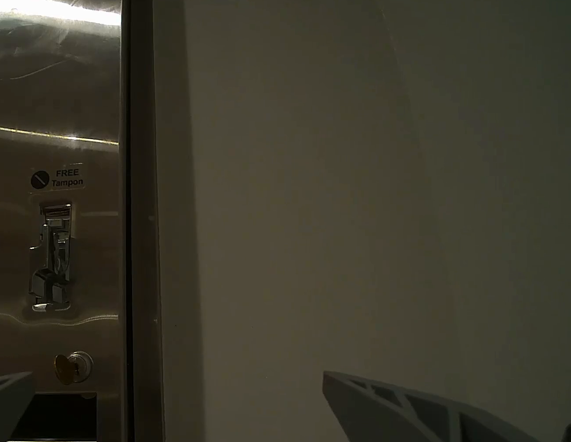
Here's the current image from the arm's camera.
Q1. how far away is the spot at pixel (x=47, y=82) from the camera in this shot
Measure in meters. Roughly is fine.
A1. Around 0.34 meters.

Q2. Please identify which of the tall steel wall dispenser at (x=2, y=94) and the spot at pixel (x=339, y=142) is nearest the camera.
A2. That would be the tall steel wall dispenser at (x=2, y=94).

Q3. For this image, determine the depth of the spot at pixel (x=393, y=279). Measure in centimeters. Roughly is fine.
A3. It's roughly 38 centimeters from the lens.

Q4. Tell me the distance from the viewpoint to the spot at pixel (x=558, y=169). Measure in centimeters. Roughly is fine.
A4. Close to 44 centimeters.

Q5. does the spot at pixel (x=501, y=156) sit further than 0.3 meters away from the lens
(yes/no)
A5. yes

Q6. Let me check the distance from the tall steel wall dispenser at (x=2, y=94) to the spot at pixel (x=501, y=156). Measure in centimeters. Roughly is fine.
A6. Straight line: 47 centimeters.

